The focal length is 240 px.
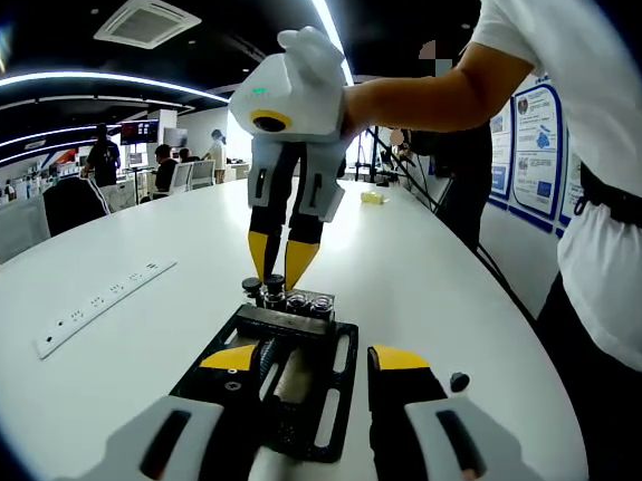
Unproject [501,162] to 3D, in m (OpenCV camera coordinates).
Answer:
(1.980, -0.858, 1.903)

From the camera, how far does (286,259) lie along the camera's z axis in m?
0.192

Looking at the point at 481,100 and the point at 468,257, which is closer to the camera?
the point at 481,100

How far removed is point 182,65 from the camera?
2898 mm

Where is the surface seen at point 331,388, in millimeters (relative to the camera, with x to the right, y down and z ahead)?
(8, 123, 166)

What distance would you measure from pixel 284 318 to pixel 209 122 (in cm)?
668.5

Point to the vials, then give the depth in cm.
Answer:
(319, 302), 20.7 cm

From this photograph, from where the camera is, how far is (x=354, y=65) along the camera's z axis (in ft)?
11.194

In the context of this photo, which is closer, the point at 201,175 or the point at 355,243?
the point at 355,243

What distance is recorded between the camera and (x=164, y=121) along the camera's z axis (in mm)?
4695

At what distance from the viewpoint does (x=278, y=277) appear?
0.207 meters

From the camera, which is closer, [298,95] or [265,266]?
[298,95]

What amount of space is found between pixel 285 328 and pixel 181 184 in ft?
9.571

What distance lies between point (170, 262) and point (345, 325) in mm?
311

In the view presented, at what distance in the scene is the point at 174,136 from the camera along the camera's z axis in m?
3.183

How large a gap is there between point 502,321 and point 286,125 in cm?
34.6

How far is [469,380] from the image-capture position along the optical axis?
152 millimetres

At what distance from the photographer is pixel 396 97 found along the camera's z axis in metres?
0.207
